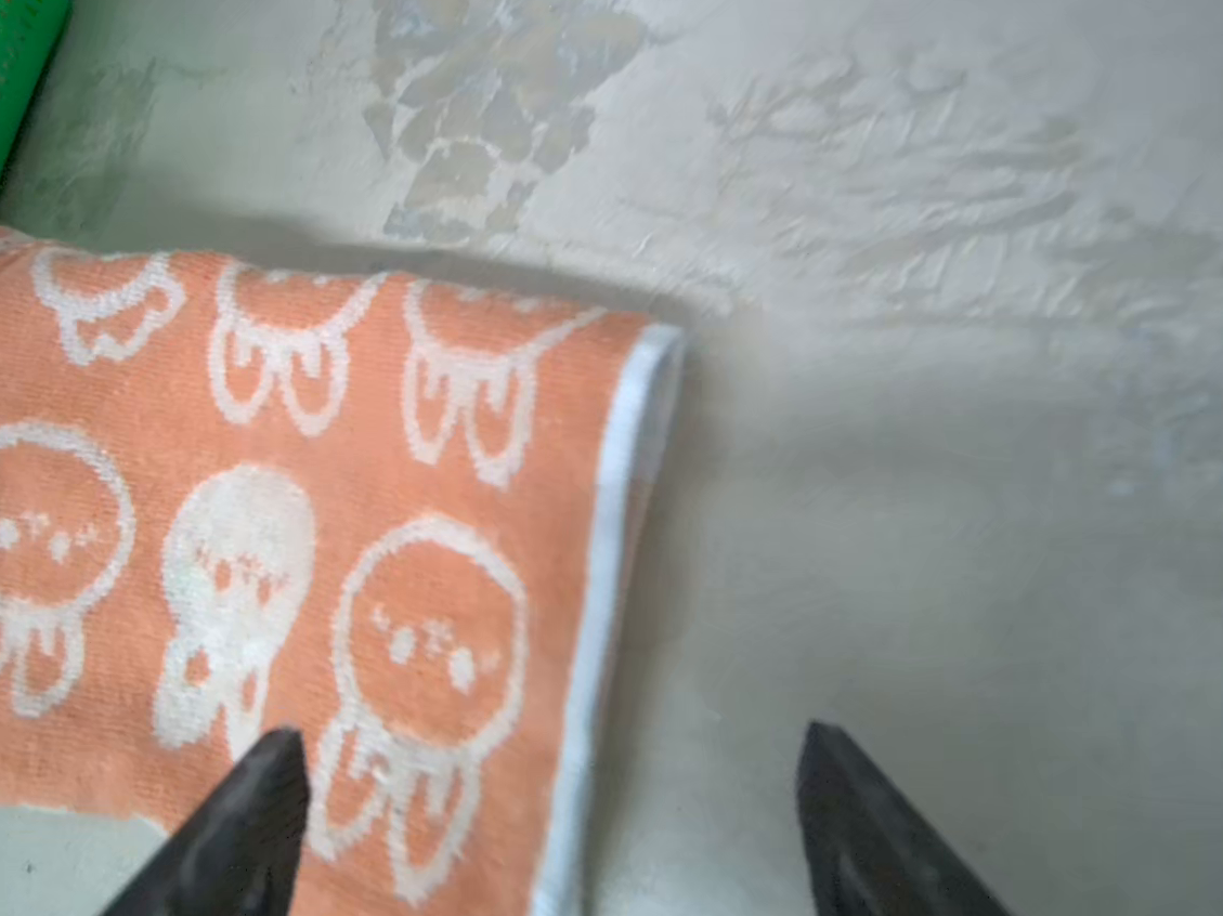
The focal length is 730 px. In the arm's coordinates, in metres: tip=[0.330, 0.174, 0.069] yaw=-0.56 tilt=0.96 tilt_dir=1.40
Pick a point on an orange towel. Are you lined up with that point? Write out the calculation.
Orange towel: pixel (211, 499)
Spot straight below the gripper: (682, 748)
Error right in the image ≈ -0.110 m
Error up in the image ≈ 0.051 m
Image right, in the arm's axes = (cos(yaw), sin(yaw)) = (cos(-0.56), sin(-0.56)) = (0.847, -0.531)
Image up, in the arm's axes = (-sin(yaw), cos(yaw)) = (0.531, 0.847)
Move = error right × image right + error up × image up = -0.110 × (0.847, -0.531) + 0.051 × (0.531, 0.847) = (-0.066, 0.102) m
Target = tip + move = (0.330, 0.174) + (-0.066, 0.102) = (0.264, 0.276) m
Length of the move = √((-0.066)² + 0.102²) = 0.121 m
Lined up (within 0.02 m)? 0.121 ≥ 0.02, so no
